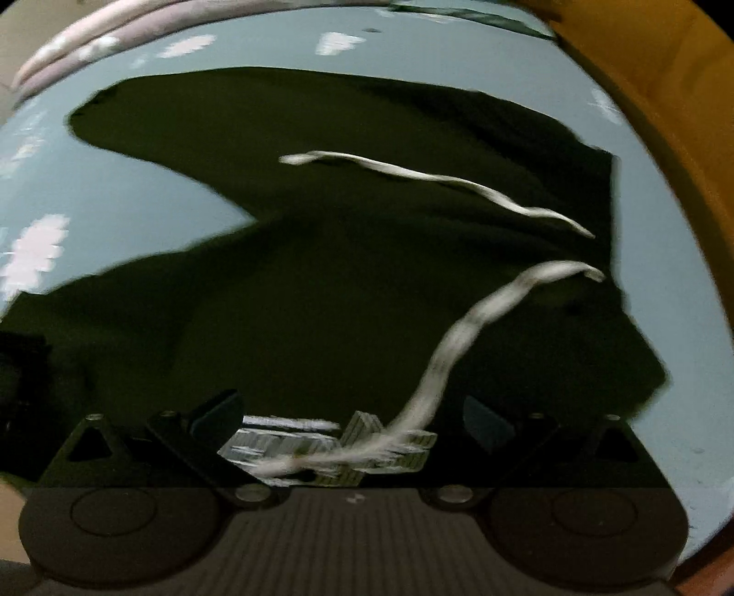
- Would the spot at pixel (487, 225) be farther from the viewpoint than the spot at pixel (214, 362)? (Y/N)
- Y
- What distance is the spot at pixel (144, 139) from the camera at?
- 13.3 inches
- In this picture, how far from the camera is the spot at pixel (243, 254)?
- 9.4 inches
